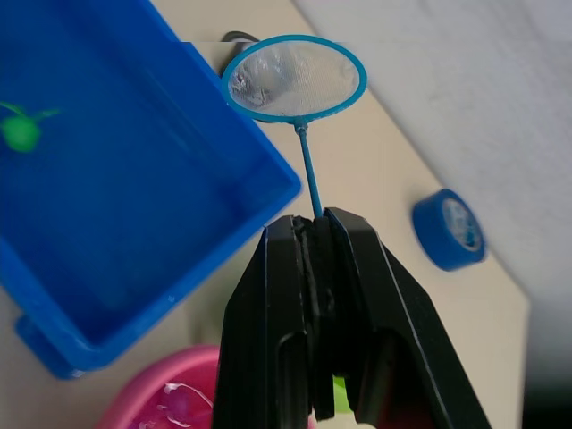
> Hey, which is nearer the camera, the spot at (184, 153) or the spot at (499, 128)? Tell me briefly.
Going with the spot at (184, 153).
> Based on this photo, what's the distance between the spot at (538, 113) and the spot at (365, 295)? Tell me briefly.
That's roughly 25.2 in.
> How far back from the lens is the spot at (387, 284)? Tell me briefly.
About 2.5 in.
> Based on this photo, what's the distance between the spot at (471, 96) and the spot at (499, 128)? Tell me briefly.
About 2.8 in, straight-line.
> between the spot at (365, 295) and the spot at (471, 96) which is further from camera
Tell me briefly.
My answer is the spot at (471, 96).
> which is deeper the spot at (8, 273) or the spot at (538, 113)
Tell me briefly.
That would be the spot at (538, 113).
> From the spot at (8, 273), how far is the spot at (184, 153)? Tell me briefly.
6.5 in
